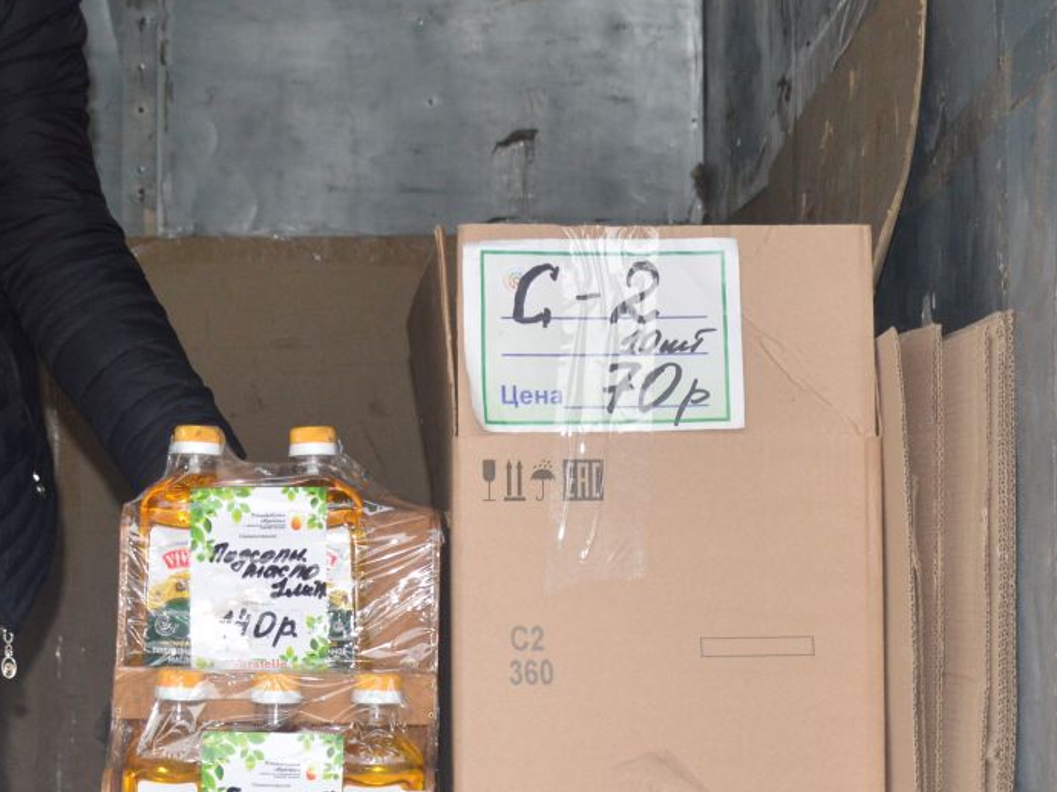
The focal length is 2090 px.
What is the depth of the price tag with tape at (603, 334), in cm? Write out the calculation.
Endpoints: (462, 334), (740, 334)
Actual span ≈ 28.0 cm
Apparent span = 740 − 462 = 278 px
Distance = focal length × actual span / apparent span = 2090 × 28.0 / 278 = 210.5 cm
